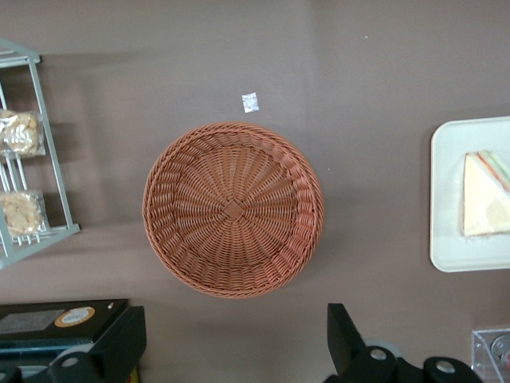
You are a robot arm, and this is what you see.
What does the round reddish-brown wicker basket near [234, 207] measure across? Approx. 29.3 cm.
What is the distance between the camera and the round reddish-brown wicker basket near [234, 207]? Approx. 54.3 cm.
